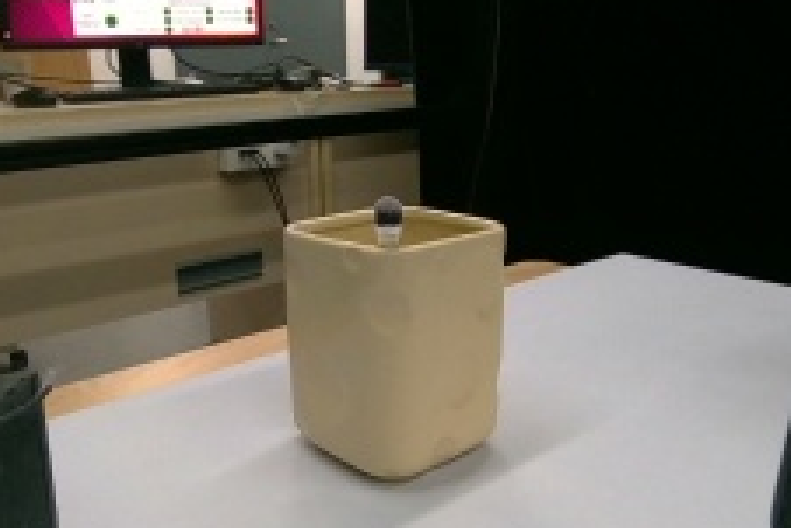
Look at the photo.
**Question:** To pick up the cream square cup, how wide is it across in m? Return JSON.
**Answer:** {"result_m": 0.097}

